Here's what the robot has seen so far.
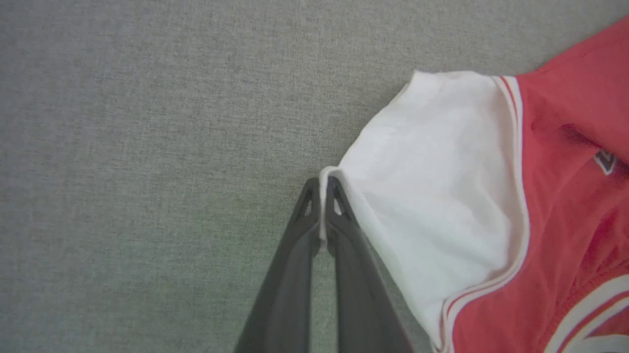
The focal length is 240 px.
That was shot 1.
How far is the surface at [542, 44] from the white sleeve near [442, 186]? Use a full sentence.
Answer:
Measured in 3D, the distance from the surface at [542, 44] to the white sleeve near [442, 186] is 12.6 centimetres.
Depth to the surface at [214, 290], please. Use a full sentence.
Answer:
The camera sees the surface at [214, 290] at a depth of 11.7 centimetres.
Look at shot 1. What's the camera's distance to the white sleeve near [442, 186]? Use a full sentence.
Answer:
The camera sees the white sleeve near [442, 186] at a depth of 12.9 centimetres.
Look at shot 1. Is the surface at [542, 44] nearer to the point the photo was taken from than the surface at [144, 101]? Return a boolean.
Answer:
false
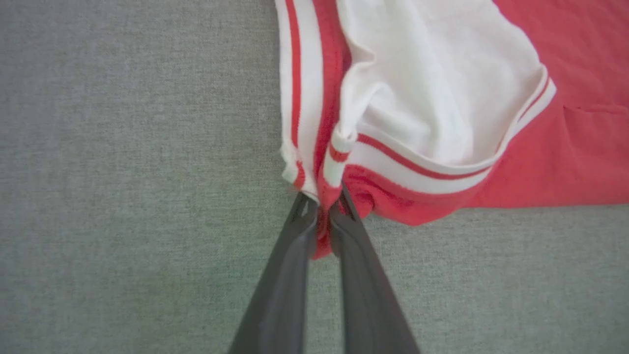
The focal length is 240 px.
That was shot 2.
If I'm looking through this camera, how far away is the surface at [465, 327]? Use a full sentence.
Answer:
As far as I can tell, the surface at [465, 327] is 11.9 centimetres from the camera.
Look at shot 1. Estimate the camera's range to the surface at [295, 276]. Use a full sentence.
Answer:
The surface at [295, 276] sits 6.3 centimetres from the camera.
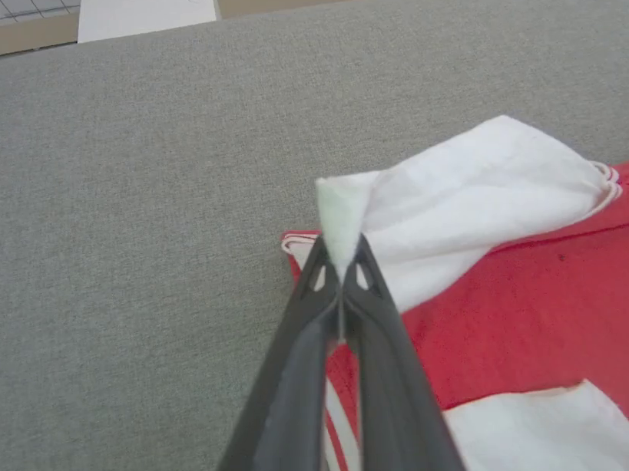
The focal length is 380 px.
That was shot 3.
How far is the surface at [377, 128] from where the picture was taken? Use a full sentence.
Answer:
The surface at [377, 128] sits 23.8 centimetres from the camera.
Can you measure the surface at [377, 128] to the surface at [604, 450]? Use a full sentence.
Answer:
The 3D distance between the surface at [377, 128] and the surface at [604, 450] comes to 20.5 centimetres.
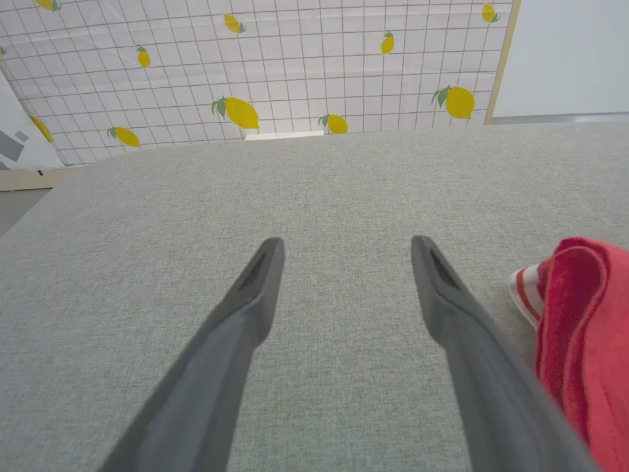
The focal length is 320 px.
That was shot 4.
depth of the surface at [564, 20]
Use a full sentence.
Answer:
The depth at the surface at [564, 20] is 81.8 centimetres.
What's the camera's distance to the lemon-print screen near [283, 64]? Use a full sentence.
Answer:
The lemon-print screen near [283, 64] appears at a camera distance of 76.9 centimetres.
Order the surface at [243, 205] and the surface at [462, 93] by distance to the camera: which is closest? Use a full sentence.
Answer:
Of the surface at [243, 205] and the surface at [462, 93], the lower depth value goes to the surface at [243, 205].
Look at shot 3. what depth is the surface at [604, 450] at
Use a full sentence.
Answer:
The surface at [604, 450] lies at roughly 16.6 centimetres from the camera.
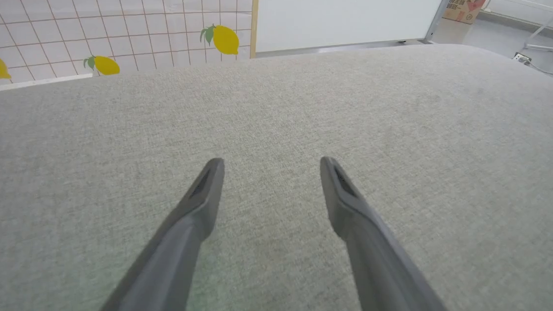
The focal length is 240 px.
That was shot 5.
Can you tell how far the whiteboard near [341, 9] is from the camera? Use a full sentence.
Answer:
From the lens, the whiteboard near [341, 9] is about 104.6 centimetres away.
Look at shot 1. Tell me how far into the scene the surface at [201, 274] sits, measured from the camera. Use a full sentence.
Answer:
In camera coordinates, the surface at [201, 274] has a depth of 11.7 centimetres.
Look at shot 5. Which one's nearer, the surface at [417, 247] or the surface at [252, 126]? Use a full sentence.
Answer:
In the comparison between the surface at [417, 247] and the surface at [252, 126], the closer to the camera is the surface at [417, 247].
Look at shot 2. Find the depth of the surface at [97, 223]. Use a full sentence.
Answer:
The camera is separated from the surface at [97, 223] by 11.2 centimetres.
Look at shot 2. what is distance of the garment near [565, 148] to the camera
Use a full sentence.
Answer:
The depth at the garment near [565, 148] is 12.4 centimetres.
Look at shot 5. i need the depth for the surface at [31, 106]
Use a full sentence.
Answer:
The estimated depth of the surface at [31, 106] from the camera is 15.9 centimetres.
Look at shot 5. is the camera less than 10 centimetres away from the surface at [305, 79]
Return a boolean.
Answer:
false
